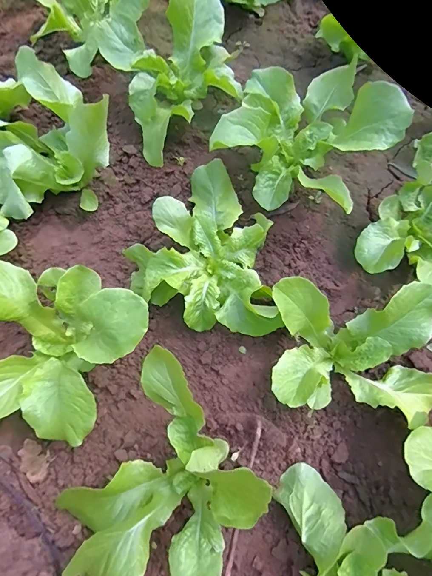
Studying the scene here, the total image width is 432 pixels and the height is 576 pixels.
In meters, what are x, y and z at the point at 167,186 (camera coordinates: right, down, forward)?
(-0.099, -0.207, 0.679)

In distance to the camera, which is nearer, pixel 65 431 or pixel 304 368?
pixel 65 431

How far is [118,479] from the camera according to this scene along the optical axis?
0.446 meters

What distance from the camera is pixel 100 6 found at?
761 millimetres

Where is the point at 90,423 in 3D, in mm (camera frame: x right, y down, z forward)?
(-174, 189, 461)

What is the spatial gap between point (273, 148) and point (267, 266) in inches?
8.23

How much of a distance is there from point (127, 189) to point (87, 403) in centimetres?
42.5

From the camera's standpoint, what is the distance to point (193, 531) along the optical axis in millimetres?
440

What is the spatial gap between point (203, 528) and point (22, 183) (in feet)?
1.973

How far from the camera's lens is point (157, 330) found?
61.6 cm

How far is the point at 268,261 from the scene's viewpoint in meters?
0.635

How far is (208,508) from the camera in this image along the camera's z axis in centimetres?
44.5

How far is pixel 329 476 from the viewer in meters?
0.545

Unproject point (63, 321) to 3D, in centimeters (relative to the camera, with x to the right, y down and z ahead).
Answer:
(-25.4, 5.6, 55.3)

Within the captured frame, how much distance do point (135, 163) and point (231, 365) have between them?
18.10 inches

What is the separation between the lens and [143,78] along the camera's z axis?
662 mm

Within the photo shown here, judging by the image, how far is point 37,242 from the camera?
2.121 ft

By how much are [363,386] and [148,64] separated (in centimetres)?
72.1

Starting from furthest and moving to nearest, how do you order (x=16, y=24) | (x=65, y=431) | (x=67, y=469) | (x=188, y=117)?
1. (x=16, y=24)
2. (x=188, y=117)
3. (x=67, y=469)
4. (x=65, y=431)

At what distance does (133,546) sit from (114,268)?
43.6 cm

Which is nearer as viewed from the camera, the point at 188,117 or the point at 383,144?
the point at 383,144

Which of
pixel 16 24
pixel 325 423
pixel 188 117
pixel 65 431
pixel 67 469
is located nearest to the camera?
pixel 65 431

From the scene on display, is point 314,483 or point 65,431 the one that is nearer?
point 65,431
